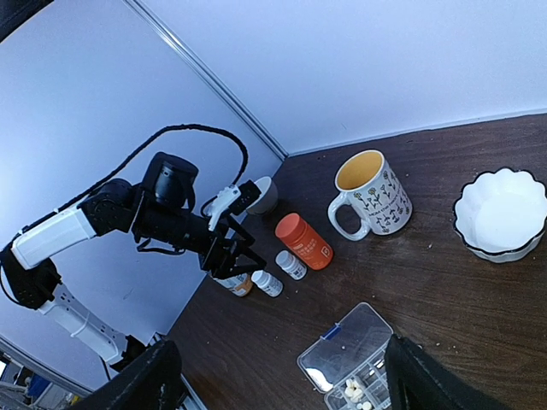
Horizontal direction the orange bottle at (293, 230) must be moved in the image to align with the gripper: left.
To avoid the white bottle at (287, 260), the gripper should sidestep left.
